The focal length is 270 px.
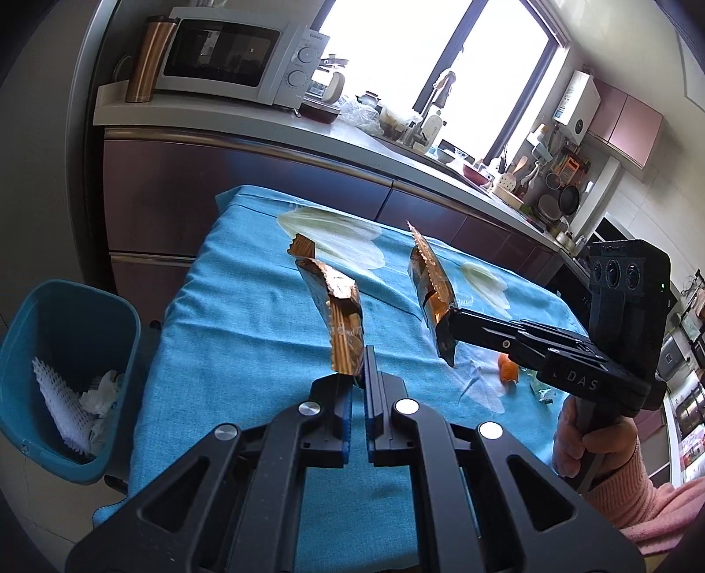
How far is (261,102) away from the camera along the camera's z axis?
21.44 inches

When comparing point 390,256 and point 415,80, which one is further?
point 415,80

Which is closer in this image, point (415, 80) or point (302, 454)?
point (302, 454)

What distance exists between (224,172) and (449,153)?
121.8 cm

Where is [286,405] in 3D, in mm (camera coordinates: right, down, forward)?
(-47, 83, 171)

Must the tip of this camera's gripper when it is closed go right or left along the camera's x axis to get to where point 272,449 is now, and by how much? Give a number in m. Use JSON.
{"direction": "left", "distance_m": 0.022}

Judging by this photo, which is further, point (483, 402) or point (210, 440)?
point (483, 402)

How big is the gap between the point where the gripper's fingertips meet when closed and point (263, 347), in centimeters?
10.1

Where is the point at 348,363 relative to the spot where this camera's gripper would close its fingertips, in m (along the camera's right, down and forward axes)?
(-0.002, -0.007, -0.035)

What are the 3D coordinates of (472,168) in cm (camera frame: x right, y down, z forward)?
(61.0, -61.1, 123.6)

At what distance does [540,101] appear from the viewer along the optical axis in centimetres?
117.7

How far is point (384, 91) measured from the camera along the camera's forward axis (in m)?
1.048

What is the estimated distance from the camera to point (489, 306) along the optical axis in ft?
1.406

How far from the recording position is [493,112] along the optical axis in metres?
1.310

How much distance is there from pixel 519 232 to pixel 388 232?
960 mm

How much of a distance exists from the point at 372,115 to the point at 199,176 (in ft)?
2.524

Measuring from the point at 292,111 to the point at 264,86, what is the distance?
0.163 m

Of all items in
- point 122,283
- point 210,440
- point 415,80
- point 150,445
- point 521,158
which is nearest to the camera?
point 210,440

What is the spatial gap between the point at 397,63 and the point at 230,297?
1.334m

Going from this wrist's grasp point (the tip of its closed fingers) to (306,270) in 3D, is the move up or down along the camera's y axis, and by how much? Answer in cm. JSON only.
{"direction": "up", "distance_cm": 4.3}

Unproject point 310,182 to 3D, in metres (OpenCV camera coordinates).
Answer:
(-0.102, -0.238, 0.591)

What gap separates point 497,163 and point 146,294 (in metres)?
1.957

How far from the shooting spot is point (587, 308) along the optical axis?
1.193 meters

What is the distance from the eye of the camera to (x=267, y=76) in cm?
48.9

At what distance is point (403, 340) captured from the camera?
10.88 inches

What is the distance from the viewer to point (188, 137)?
0.407 metres

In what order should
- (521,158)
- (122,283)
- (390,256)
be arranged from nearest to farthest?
(390,256) → (122,283) → (521,158)
